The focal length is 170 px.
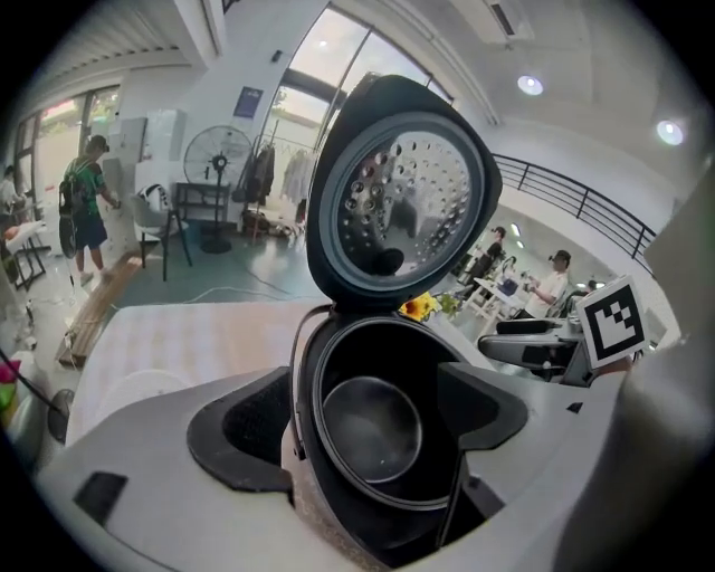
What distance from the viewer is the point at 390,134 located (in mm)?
122

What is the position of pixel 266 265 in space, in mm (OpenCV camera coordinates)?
(-1162, -240, 1853)

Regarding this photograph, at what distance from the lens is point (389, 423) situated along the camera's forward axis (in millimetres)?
257

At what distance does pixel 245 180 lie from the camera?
6.180ft

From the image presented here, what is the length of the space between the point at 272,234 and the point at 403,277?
2.76 m

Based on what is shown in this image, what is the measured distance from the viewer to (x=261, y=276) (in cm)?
166.3

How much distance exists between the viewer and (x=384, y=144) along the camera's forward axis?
0.427 feet

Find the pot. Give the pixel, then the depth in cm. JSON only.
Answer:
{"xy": [369, 430], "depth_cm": 23.9}

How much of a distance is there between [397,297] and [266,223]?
2728 mm

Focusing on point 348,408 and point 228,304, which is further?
point 228,304

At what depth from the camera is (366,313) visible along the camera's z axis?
10.25 inches

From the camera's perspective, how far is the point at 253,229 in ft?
7.33

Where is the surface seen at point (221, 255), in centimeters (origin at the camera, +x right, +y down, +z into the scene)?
(-165.4, -35.1, 162.1)

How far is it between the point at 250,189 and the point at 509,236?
652.2cm

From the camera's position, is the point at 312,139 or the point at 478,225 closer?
the point at 478,225

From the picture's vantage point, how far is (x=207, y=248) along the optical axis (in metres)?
1.59

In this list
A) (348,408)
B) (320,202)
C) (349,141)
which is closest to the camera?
(349,141)

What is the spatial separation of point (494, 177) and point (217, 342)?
56.5 centimetres
